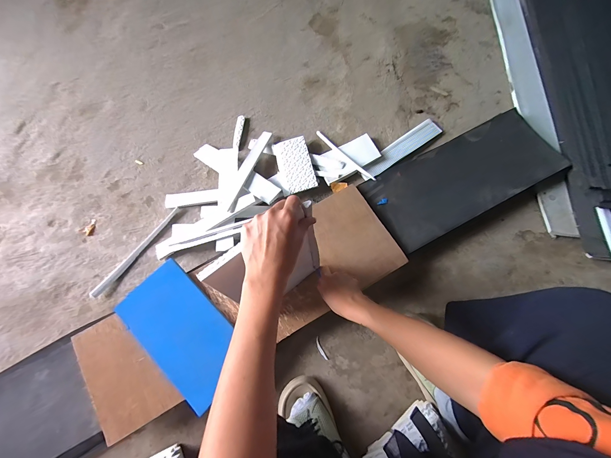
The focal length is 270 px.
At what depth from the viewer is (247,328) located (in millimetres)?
262

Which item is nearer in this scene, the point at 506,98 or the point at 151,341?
the point at 151,341

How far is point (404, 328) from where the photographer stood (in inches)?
13.94

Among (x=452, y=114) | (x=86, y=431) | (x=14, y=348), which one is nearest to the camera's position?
(x=86, y=431)

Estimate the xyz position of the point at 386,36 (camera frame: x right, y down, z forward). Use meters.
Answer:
(0.274, -0.651, 0.907)

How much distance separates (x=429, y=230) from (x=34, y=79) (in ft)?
4.232

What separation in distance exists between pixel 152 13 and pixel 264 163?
76.4 centimetres

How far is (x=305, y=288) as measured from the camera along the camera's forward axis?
1.950 feet

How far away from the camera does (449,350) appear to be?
0.306m

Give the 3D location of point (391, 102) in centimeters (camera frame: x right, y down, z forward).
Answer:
(26.3, -39.0, 82.1)

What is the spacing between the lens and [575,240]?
0.686 metres

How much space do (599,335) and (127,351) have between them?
0.730 meters

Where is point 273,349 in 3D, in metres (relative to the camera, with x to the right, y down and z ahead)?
(-0.032, 0.120, 0.268)

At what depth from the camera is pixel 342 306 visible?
44.5 cm

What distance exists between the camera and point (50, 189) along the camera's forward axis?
738mm

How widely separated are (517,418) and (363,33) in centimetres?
107.5

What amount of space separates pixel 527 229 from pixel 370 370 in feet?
1.802

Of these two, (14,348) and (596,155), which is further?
(14,348)

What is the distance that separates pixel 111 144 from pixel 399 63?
36.41 inches

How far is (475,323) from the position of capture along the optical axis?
1.519 ft

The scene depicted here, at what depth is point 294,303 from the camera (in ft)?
1.925

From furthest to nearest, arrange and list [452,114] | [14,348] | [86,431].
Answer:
[452,114]
[14,348]
[86,431]

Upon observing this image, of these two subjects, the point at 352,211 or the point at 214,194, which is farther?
the point at 214,194
